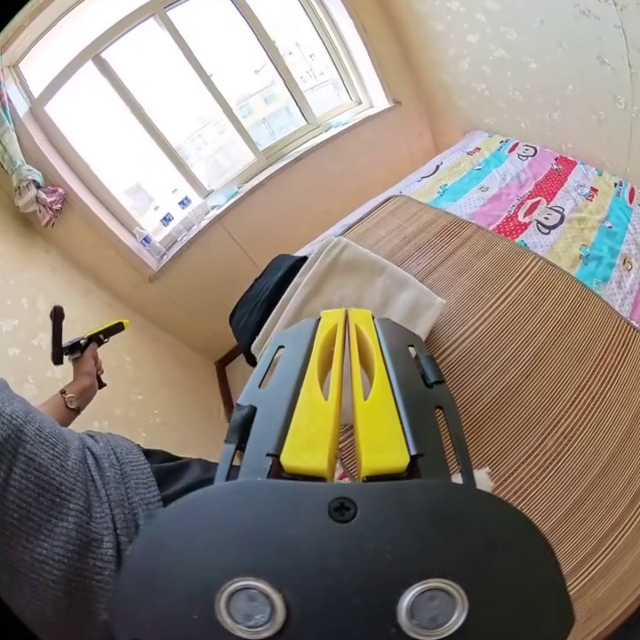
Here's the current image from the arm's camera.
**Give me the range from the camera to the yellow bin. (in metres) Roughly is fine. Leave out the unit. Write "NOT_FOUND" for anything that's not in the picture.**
NOT_FOUND

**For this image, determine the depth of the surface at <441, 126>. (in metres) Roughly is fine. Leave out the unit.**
1.18

